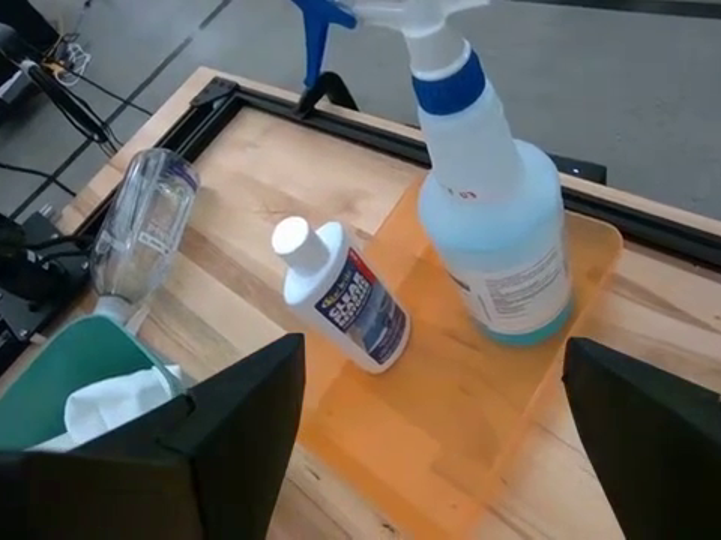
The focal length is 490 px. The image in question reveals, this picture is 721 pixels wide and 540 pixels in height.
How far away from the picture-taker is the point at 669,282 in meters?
0.370

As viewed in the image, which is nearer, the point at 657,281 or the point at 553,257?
the point at 553,257

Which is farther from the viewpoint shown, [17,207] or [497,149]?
[17,207]

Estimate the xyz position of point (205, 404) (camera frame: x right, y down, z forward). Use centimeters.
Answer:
(-2.3, 2.0, 7.3)

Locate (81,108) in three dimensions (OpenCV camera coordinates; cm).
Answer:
(-76.0, -44.2, 137.0)

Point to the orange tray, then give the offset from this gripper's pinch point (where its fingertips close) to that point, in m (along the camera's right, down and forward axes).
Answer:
[436,435], offset (0.044, 0.114, 0.276)

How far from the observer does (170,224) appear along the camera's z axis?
2.000 feet

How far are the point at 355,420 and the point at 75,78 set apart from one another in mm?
3741

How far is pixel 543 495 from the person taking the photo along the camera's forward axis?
33.4cm

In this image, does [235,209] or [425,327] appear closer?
[425,327]

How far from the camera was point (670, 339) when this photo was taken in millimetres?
349

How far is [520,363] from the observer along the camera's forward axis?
0.386 meters

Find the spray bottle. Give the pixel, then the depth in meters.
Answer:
(488, 225), 0.271 meters

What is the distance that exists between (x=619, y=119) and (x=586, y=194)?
1323mm

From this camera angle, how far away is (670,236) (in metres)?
0.375

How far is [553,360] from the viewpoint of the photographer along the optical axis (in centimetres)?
37.6

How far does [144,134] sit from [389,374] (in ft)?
1.990

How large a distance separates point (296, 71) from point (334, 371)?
218.3 cm

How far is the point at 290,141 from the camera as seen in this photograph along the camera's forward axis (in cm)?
64.6
